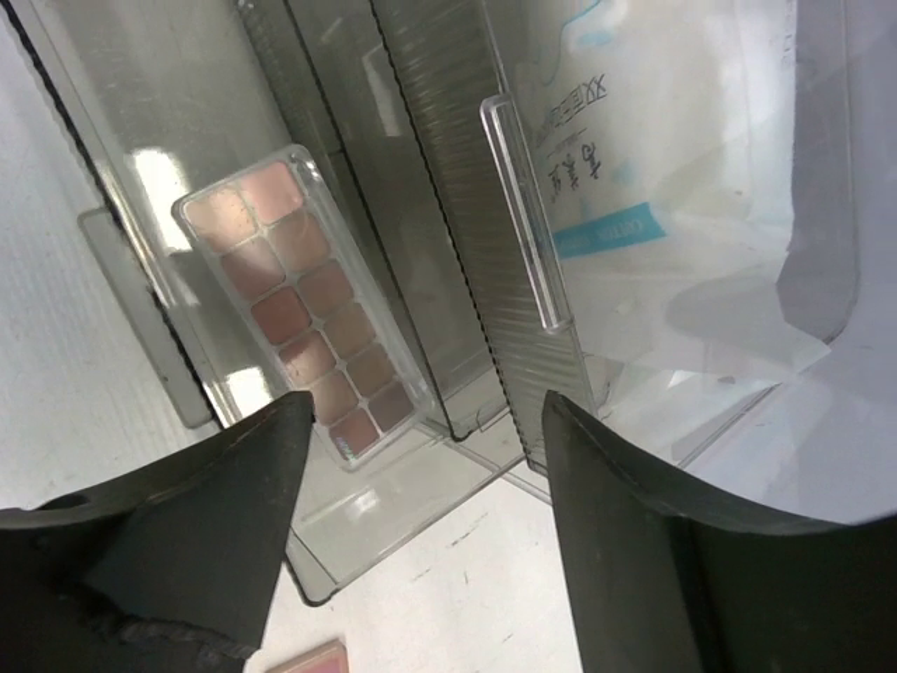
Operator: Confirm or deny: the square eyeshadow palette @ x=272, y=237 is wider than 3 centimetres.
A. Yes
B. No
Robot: A. Yes
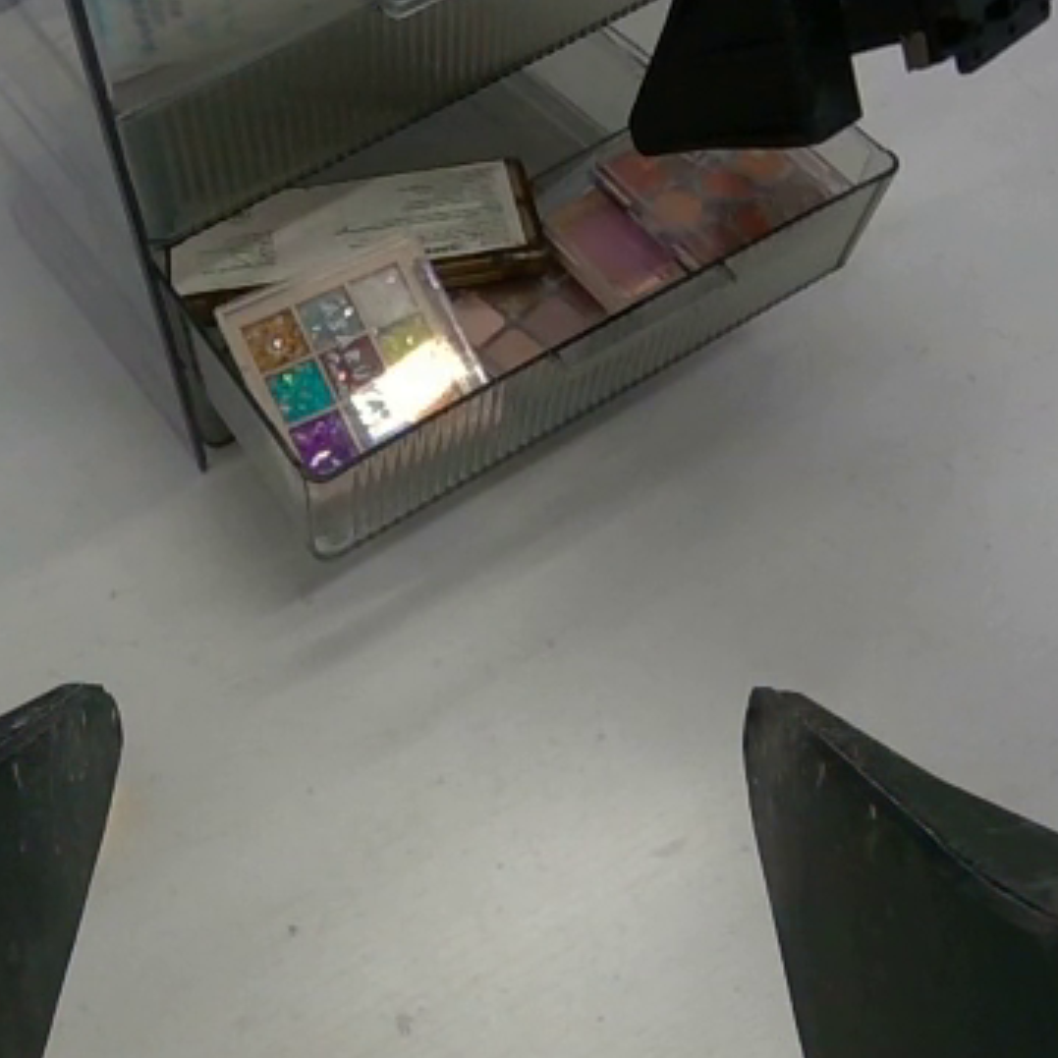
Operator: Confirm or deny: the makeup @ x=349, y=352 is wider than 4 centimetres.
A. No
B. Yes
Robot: B. Yes
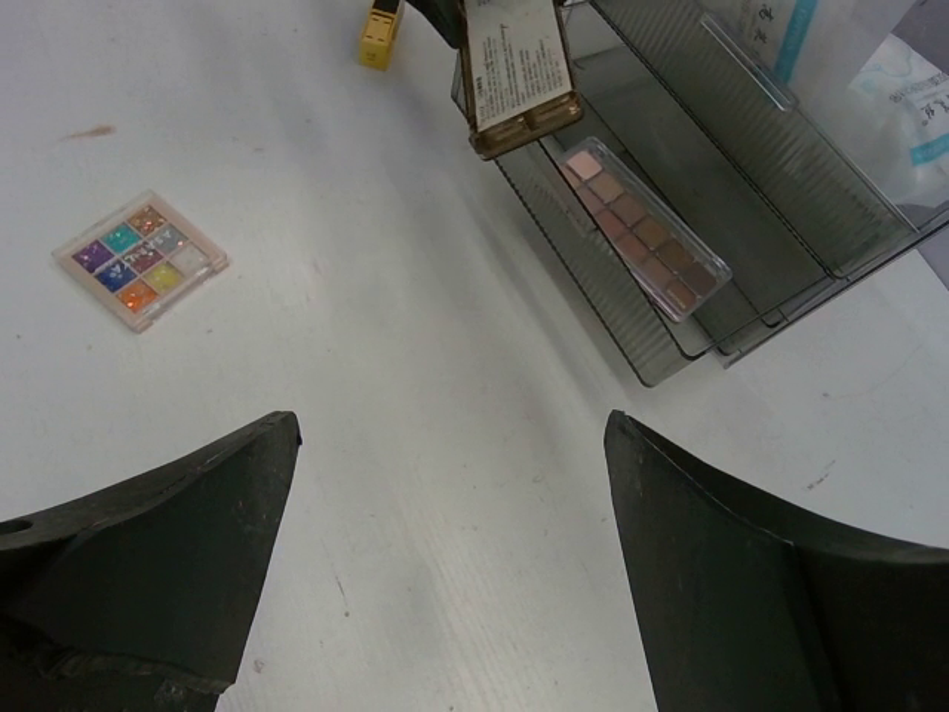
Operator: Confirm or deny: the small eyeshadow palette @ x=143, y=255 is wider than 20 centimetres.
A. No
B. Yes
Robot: A. No
